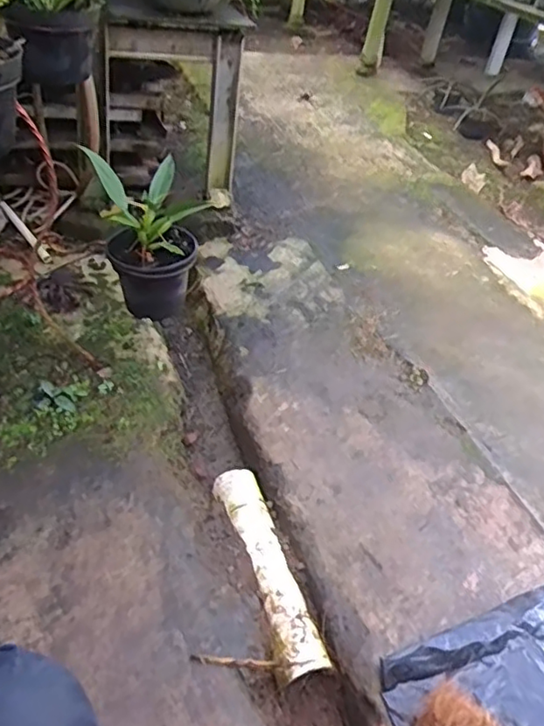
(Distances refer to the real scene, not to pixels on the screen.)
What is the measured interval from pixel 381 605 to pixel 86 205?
4.208 ft

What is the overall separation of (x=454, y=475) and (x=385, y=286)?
69.8cm

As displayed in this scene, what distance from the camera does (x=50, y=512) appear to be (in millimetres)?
1049

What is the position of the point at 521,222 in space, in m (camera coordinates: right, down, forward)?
(0.898, -0.506, 2.200)

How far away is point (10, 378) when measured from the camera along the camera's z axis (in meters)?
1.260

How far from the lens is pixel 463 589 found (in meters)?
1.016

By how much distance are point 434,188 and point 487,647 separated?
1792 mm

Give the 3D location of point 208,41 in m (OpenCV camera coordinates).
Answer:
(-0.165, -0.838, 1.567)

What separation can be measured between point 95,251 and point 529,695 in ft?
4.604

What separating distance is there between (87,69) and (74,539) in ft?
2.715

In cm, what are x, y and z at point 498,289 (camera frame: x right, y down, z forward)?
(66.3, -21.5, 179.8)

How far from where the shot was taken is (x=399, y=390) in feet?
4.550

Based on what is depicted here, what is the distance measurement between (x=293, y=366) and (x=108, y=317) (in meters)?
0.458

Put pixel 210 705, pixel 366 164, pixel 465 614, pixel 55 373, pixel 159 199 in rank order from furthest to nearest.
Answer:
1. pixel 366 164
2. pixel 55 373
3. pixel 159 199
4. pixel 465 614
5. pixel 210 705

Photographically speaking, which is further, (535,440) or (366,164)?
(366,164)

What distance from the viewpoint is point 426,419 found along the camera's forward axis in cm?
132.9

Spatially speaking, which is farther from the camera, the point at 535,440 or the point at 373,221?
the point at 373,221

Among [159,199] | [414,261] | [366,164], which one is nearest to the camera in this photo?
[159,199]

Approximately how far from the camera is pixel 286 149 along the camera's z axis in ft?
8.107

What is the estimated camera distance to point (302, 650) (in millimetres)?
943

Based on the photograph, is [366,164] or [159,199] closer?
[159,199]

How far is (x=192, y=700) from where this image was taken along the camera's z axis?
85.5cm

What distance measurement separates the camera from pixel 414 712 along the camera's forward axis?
86.6cm
